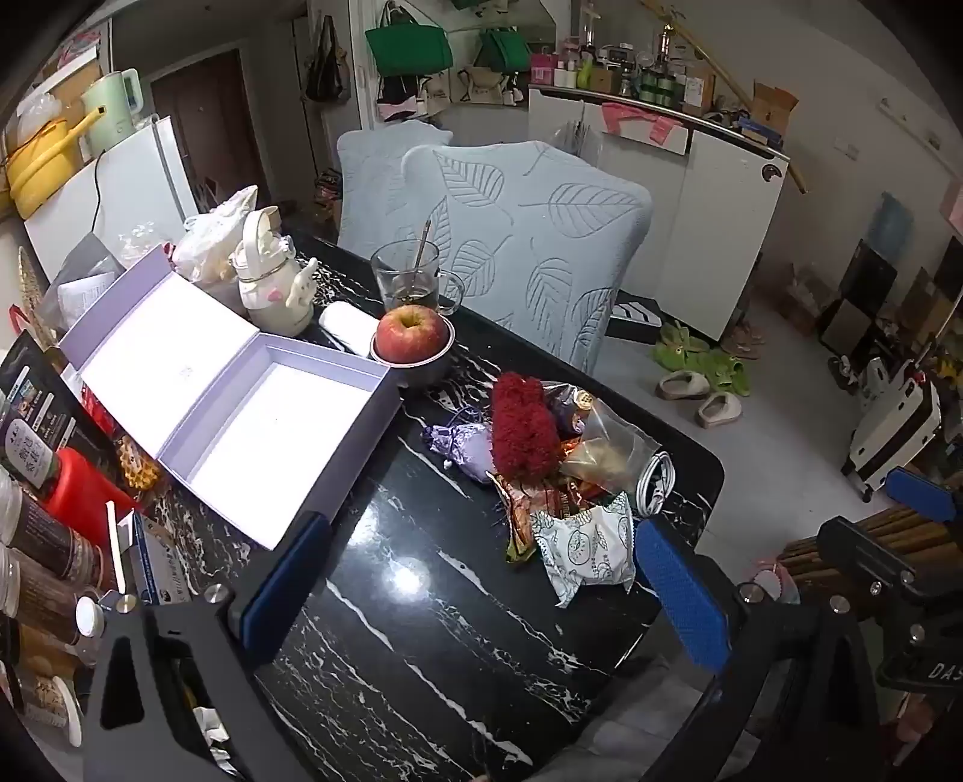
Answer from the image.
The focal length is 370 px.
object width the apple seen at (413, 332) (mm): 80
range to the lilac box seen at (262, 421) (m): 0.405
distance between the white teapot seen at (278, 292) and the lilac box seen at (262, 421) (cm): 17.5
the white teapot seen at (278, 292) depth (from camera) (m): 0.428
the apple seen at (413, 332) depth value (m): 0.379
